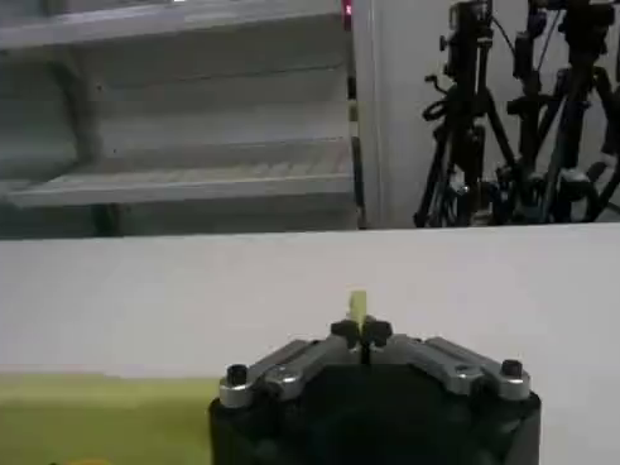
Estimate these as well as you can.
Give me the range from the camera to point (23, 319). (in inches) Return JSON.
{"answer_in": 15.9}
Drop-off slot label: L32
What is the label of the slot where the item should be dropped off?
The item should be dropped off at the slot labelled L32.
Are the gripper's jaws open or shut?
The gripper's jaws are almost shut, with their tips close together.
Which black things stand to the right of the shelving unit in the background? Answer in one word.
Tripods
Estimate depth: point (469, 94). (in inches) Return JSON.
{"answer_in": 32.6}
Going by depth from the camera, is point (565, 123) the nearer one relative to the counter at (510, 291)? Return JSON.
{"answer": false}
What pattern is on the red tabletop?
The tabletop is white and plain.
